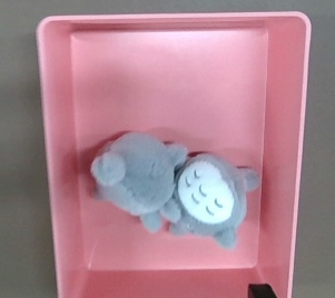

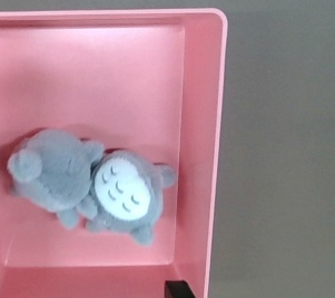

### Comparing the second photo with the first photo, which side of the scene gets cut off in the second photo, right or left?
left

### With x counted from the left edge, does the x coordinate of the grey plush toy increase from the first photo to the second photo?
no

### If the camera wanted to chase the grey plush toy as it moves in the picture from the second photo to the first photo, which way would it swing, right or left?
right

